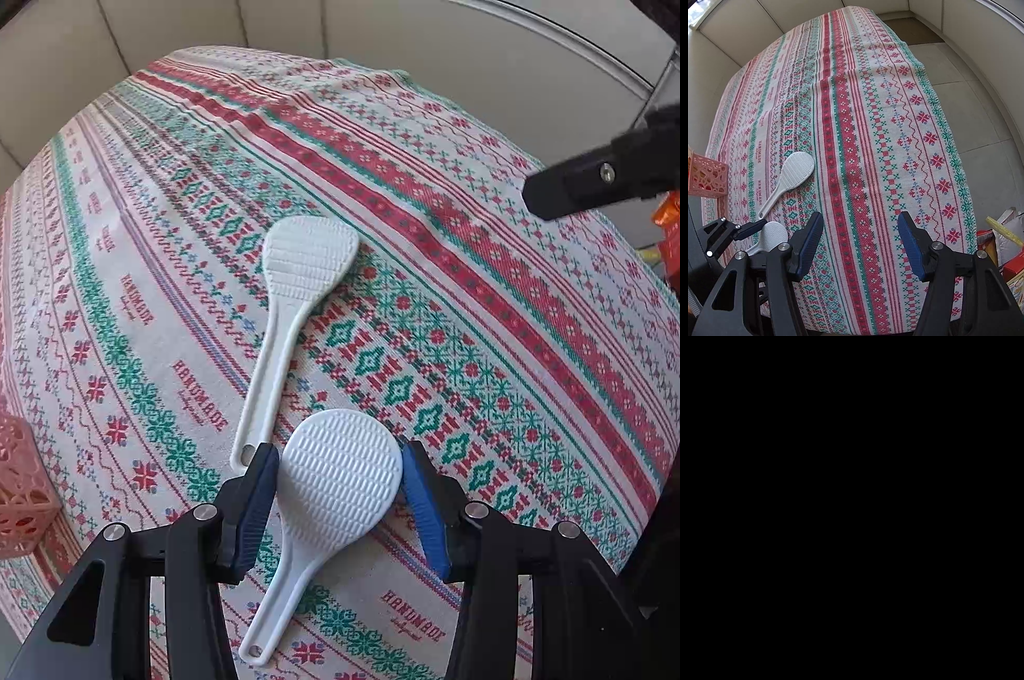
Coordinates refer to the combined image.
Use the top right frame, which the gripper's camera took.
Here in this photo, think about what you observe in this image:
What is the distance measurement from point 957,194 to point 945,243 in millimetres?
57

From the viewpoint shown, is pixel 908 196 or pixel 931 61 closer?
pixel 908 196

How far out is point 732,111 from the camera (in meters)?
0.333

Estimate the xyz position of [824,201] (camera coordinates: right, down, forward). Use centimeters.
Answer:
(-3.9, 4.1, 19.1)

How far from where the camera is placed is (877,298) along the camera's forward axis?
14.5cm

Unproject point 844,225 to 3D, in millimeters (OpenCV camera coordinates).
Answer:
(-14, 67, 179)

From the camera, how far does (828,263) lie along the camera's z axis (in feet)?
0.566

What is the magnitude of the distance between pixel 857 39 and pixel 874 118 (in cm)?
21.9

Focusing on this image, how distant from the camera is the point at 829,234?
181 mm

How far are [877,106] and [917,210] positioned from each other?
0.140m

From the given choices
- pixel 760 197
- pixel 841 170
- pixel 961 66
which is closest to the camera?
pixel 841 170

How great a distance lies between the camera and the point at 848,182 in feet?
0.619

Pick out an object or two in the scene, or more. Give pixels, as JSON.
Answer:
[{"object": "pink lattice holder", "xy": [707, 178]}]

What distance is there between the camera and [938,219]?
15.0 cm

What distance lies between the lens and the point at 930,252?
0.069m

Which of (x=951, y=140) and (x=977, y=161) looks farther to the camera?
(x=977, y=161)

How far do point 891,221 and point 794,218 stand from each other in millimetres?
129

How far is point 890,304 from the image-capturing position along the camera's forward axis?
13.9cm
